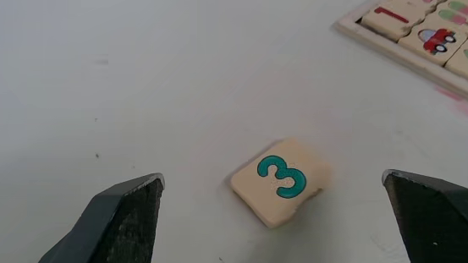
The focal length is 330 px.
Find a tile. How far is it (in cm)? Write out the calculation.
Pixel: (279, 180)
Endpoints: (259, 154), (303, 202)
Span in the image = √((303 − 259)² + (202 − 154)²) = 65 px
Actual span ≈ 2.6 cm
Depth = focal length × actual span / span in the image = 330 × 2.6 / 65 = 13.2 cm
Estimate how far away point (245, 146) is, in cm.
14.1
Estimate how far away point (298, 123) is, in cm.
15.0
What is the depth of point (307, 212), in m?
0.12
